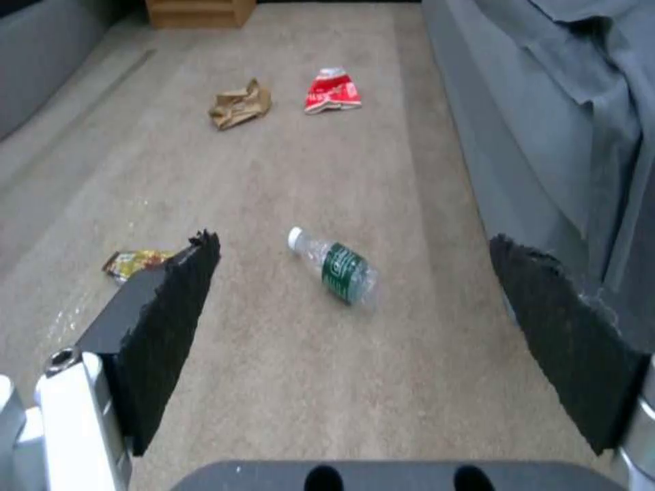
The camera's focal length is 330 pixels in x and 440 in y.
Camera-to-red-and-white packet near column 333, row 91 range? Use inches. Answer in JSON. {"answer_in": 38.6}
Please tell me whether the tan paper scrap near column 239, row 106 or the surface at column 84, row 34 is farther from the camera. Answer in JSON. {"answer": "surface at column 84, row 34"}
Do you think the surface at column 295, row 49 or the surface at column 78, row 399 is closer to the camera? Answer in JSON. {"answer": "surface at column 78, row 399"}
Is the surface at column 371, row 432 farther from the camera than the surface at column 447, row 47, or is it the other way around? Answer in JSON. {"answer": "surface at column 447, row 47"}
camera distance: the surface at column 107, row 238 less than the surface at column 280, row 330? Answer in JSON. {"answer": false}
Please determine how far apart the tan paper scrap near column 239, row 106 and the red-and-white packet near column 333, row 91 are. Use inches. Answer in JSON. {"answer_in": 10.8}
